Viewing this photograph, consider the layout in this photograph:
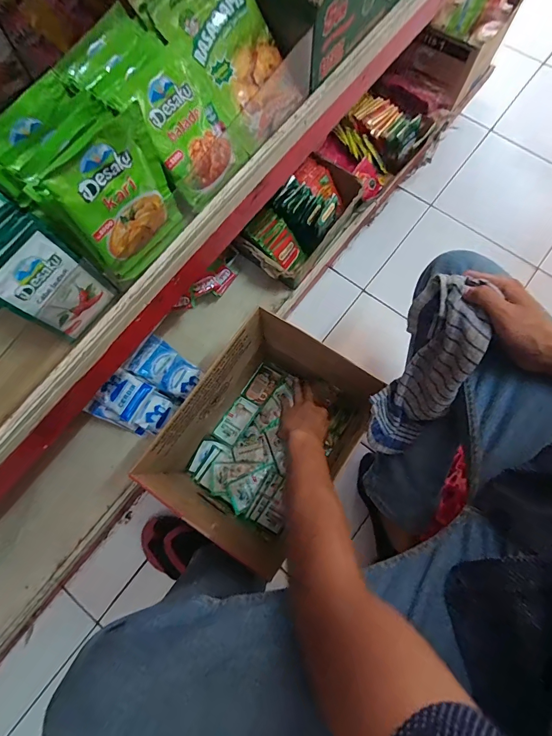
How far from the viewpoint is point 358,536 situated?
2.178 feet

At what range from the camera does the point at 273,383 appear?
2.646 feet

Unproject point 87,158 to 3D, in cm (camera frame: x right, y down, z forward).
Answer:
(-13.1, -14.6, 25.6)

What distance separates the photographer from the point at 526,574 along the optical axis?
30.5 centimetres

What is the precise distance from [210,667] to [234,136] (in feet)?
1.533

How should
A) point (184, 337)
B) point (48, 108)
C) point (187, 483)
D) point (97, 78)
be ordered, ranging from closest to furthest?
point (48, 108) < point (97, 78) < point (187, 483) < point (184, 337)

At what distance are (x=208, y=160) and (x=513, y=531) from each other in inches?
18.44

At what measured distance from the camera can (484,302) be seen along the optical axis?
414 mm

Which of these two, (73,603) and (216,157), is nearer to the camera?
(216,157)

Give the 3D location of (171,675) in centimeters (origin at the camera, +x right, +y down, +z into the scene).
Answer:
(-7.5, 22.1, 26.5)

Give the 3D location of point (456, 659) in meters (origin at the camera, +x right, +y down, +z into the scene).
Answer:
(0.147, 0.237, 0.299)

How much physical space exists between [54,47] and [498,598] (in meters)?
0.734

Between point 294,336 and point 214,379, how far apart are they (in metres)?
0.145

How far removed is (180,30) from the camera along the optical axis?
33.4cm

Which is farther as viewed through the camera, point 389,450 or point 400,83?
point 400,83

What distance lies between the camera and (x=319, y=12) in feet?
1.099

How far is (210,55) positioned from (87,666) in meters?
0.533

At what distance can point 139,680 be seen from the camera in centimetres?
26.1

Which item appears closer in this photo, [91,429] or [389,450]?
[389,450]

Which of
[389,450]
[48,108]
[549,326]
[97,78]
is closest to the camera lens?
[48,108]

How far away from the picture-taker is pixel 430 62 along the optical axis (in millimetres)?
827

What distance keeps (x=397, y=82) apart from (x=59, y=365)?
3.240ft

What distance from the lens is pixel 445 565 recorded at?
1.186 feet
